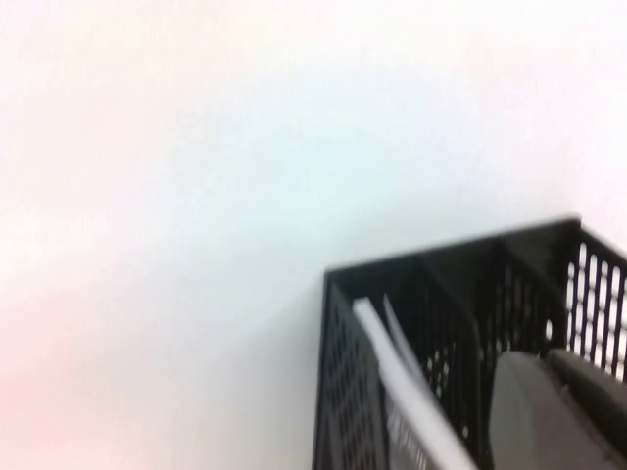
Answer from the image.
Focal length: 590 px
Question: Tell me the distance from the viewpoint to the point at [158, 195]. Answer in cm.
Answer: 41.7 centimetres.

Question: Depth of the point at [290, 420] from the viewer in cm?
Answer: 59.2 centimetres.

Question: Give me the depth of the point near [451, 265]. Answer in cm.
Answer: 53.2 centimetres.

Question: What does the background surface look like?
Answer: It is a plain, very bright white surface.

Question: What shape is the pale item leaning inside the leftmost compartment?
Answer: Long, thin and flat

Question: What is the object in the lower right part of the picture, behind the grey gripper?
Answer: It is a black plastic basket with divided compartments and holes in its sides.

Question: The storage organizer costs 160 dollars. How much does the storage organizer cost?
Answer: The storage organizer costs 160 dollars.

